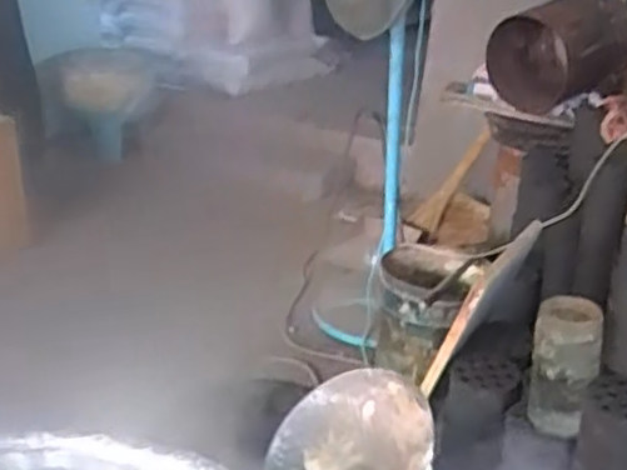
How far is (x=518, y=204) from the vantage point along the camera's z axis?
8.327 feet

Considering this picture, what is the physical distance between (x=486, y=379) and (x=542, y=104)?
66.50 inches

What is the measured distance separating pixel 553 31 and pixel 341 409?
220.8 cm

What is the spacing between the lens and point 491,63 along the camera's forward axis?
2630 mm

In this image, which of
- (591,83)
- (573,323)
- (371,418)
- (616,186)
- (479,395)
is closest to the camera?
(371,418)

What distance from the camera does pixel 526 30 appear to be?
2466mm

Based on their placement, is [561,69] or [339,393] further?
[561,69]

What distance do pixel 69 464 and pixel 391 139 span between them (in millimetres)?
1605

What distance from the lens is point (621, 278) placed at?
3.503 feet

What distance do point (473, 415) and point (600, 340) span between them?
23.2 cm

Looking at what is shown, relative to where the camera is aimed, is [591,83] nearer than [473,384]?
No

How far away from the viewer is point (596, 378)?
105.1cm

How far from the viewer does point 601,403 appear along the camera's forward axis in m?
1.048

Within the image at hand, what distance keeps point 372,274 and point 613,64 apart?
2.960 feet

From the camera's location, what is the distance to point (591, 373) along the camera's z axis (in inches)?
41.22

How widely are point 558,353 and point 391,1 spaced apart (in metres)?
1.241

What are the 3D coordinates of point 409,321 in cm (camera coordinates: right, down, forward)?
(23.3, 21.0, 209.2)

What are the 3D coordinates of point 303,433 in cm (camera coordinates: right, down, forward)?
(-0.5, 10.5, 45.8)

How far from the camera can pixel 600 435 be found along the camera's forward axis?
105.4cm

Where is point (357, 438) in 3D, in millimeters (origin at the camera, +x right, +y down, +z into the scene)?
(23, 106, 452)

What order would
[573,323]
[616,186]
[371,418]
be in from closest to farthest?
1. [371,418]
2. [573,323]
3. [616,186]

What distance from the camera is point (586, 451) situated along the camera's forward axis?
3.500ft

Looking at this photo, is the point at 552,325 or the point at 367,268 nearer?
the point at 552,325
